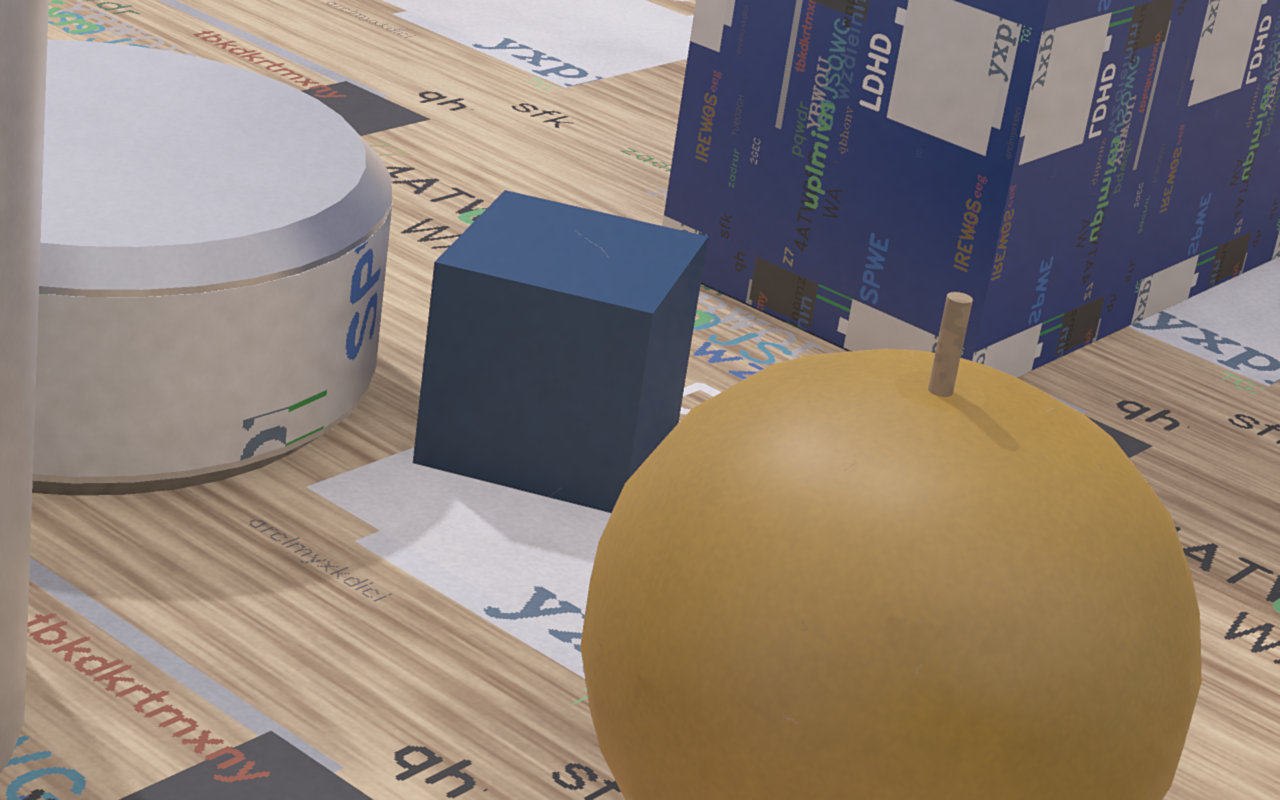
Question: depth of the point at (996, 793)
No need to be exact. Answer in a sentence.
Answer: In this image, the depth of the point at (996, 793) is roughly 23 centimeters.

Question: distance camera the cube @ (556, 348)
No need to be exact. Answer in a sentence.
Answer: By my estimate, the cube @ (556, 348) is 33 centimeters from the camera.

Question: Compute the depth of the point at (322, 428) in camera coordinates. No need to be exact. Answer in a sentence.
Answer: The camera sees the point at (322, 428) at a depth of 34 centimeters.

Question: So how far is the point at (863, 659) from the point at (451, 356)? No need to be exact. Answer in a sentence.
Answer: The real-world distance between the point at (863, 659) and the point at (451, 356) is approximately 12 centimeters.

